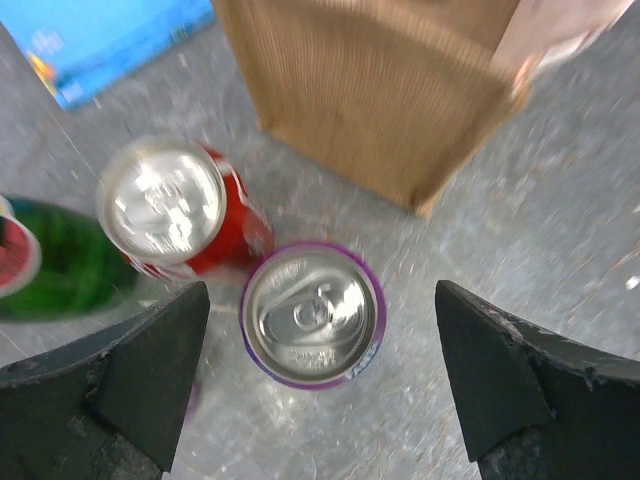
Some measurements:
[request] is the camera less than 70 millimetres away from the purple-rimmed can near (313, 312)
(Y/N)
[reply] N
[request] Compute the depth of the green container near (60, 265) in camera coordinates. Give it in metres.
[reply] 0.192
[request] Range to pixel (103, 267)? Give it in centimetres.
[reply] 22.9
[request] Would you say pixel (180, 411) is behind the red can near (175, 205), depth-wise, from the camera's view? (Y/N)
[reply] N
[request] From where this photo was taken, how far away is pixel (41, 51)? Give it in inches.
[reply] 11.1
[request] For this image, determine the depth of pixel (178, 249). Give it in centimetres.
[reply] 16.2
